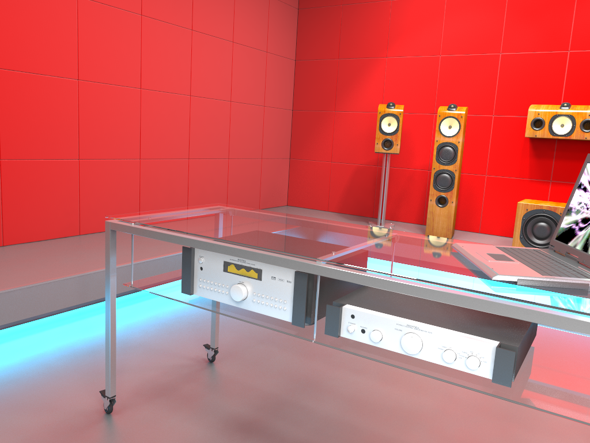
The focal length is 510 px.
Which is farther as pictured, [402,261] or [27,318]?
[27,318]

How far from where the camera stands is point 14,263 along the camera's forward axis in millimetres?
2622

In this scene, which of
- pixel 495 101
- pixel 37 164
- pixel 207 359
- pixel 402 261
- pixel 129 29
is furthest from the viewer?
pixel 495 101

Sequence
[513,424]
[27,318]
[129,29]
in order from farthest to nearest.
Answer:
[129,29], [27,318], [513,424]

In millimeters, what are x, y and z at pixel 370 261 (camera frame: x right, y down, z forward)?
(182, 95, 1228)

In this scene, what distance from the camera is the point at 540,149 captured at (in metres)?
4.11

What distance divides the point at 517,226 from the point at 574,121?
89cm

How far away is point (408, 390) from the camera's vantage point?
6.74ft

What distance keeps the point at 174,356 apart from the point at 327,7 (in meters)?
3.92

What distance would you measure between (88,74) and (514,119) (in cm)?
326

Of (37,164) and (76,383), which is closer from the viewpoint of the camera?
(76,383)

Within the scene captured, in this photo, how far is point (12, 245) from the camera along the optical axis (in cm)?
301

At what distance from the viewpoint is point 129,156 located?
364 cm

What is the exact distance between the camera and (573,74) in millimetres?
3926

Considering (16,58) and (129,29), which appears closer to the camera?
(16,58)

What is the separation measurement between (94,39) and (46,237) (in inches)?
51.1

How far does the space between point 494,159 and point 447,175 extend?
0.60 m

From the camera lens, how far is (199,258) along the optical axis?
4.86ft

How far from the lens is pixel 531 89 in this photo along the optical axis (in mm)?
4094

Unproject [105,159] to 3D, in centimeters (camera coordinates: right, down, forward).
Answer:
(-129, -42, 348)

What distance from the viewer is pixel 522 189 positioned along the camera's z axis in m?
4.21

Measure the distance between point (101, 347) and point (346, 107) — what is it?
3.46 m

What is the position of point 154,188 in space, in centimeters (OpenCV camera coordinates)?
(-107, -25, 388)
